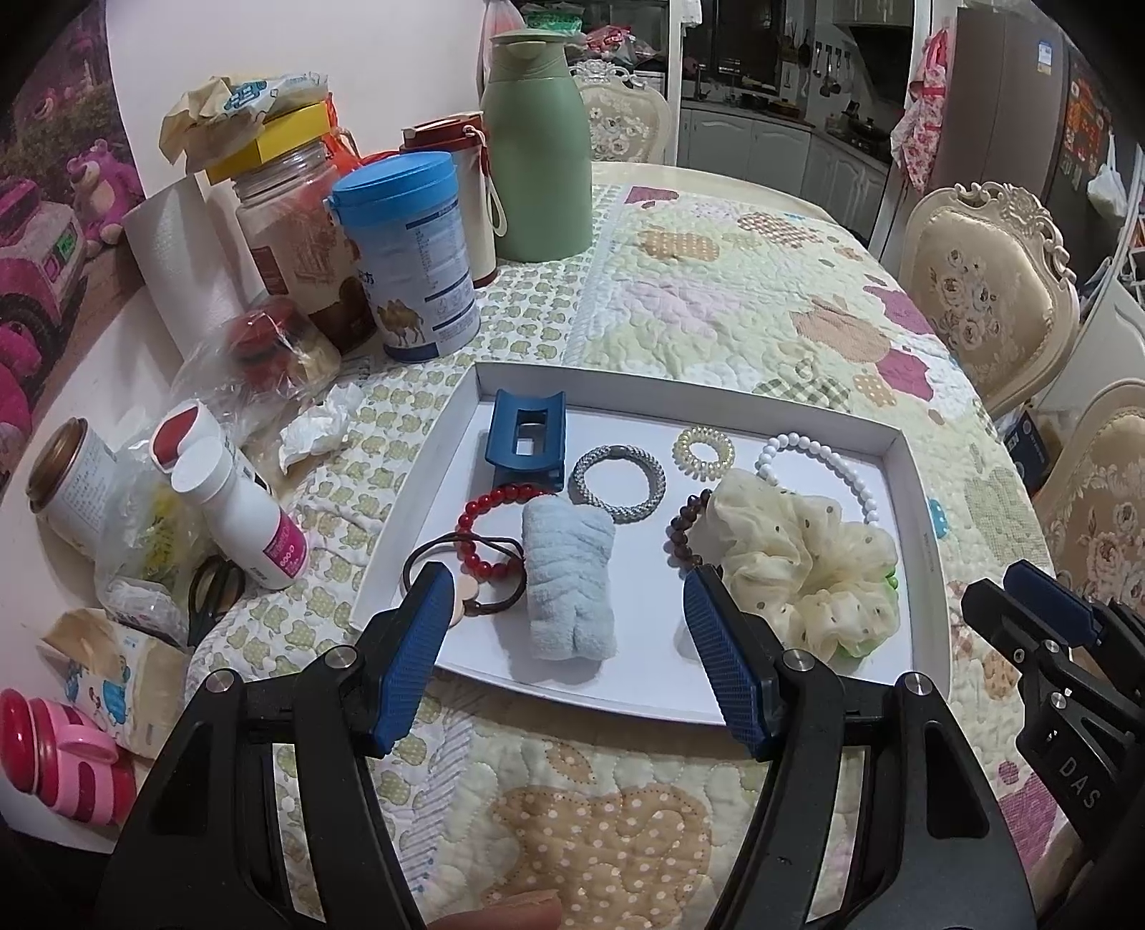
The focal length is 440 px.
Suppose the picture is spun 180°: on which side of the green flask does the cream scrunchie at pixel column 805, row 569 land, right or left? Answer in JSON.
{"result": "left"}
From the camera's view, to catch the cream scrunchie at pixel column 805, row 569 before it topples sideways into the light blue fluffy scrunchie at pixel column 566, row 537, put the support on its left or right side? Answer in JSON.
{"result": "left"}
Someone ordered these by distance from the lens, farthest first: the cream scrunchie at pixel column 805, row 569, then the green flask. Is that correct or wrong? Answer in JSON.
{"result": "wrong"}
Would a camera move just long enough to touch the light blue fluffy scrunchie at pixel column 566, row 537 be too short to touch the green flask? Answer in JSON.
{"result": "yes"}
